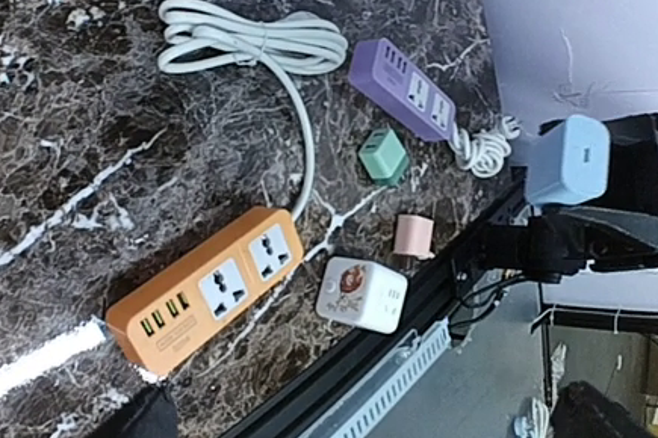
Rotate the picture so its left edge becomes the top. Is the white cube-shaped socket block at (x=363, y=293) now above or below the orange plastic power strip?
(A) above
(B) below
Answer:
B
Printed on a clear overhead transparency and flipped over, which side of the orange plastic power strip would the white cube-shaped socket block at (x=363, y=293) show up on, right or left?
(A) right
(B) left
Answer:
B
